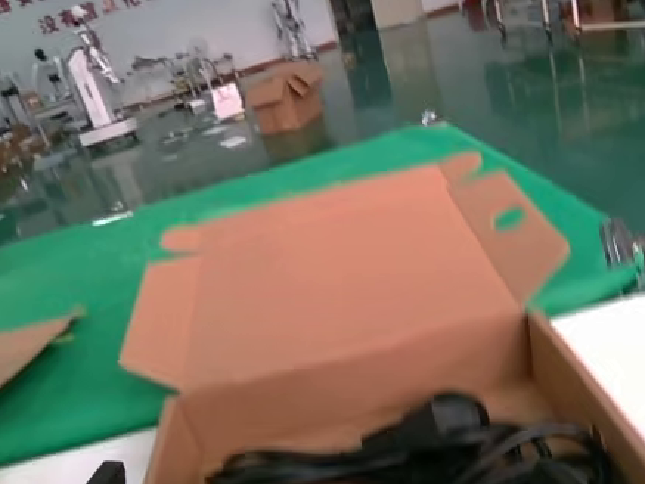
the spot at <117, 16> or the spot at <524, 142> in front = The spot at <524, 142>.
the spot at <632, 461> depth (from camera) = 0.8 ft.
camera-to-spot at <532, 31> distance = 16.4 ft.
